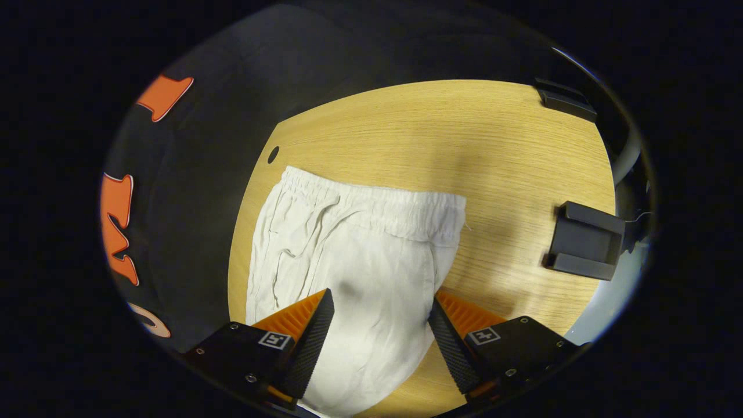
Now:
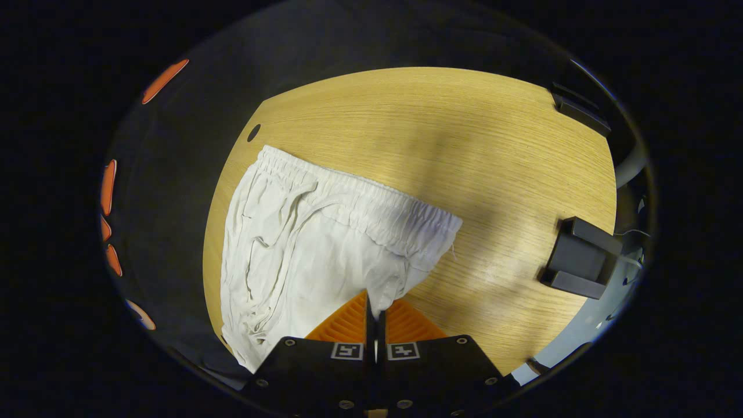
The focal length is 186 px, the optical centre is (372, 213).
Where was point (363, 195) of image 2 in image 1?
[378, 200]
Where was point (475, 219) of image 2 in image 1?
[476, 214]
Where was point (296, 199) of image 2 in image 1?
[321, 212]
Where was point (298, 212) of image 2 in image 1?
[323, 223]
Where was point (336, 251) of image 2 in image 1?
[361, 252]
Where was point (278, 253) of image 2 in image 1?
[305, 261]
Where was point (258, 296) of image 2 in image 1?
[284, 303]
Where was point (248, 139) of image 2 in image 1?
[269, 161]
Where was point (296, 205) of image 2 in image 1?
[321, 218]
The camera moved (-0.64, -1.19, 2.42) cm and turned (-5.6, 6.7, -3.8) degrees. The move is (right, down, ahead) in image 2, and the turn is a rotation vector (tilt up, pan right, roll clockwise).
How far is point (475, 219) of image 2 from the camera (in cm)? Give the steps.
Same point in image 1: (476, 214)
Lens distortion: too large to triangulate
Estimated depth ≈ 12.4 cm
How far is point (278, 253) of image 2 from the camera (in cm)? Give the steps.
Same point in image 1: (305, 261)
Lens distortion: too large to triangulate
Estimated depth ≈ 19.9 cm
